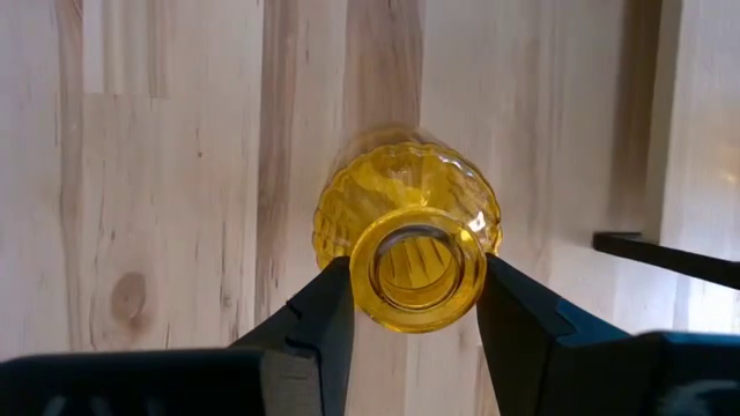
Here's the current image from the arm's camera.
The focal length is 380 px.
Operator: Let me know the depth of the yellow vase at [407, 225]. Give it in inches.
Robot: 3.9
Operator: Need depth of pixel [368, 228] from the camera. Give it in inches.
Robot: 4.0
Operator: distance camera pixel [217, 291]
Give it in inches.
Robot: 8.1
Operator: Find the distance between pixel [182, 170] and the camera. Give it in inches.
Robot: 7.8
Operator: Which is at less depth: pixel [534, 378] or pixel [353, 143]?
Robot: pixel [534, 378]
Operator: Tell me how far into the scene pixel [527, 227] sits, measured from the camera. Give it in inches.
Robot: 8.9
Operator: Depth of pixel [393, 359] from the viewer? Give it in inches.
Robot: 8.7
Operator: Estimate the distance that separates the yellow vase at [407, 225] and pixel [393, 359]. Give it in inches.
Robot: 5.9
